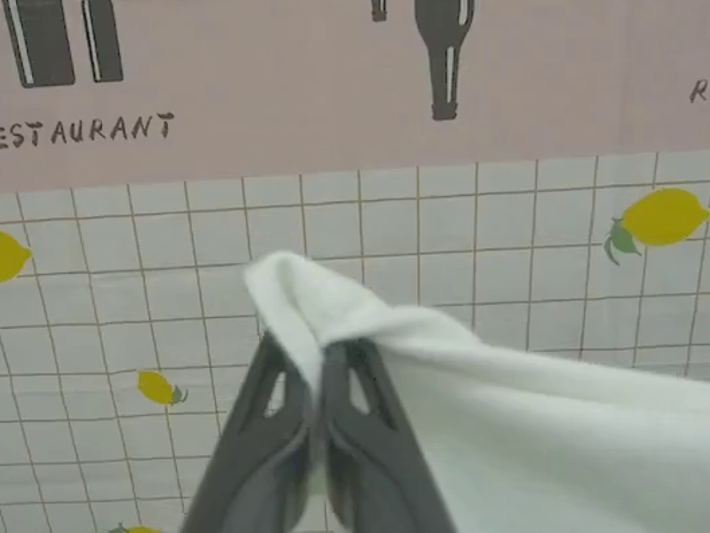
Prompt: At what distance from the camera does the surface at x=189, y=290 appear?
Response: about 56.7cm

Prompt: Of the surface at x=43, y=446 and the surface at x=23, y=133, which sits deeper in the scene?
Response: the surface at x=43, y=446

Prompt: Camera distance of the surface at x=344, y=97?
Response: about 52.1cm

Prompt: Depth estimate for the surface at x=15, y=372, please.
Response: about 58.4cm

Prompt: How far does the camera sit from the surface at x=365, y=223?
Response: about 55.7cm

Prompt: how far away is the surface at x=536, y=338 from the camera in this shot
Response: about 59.7cm

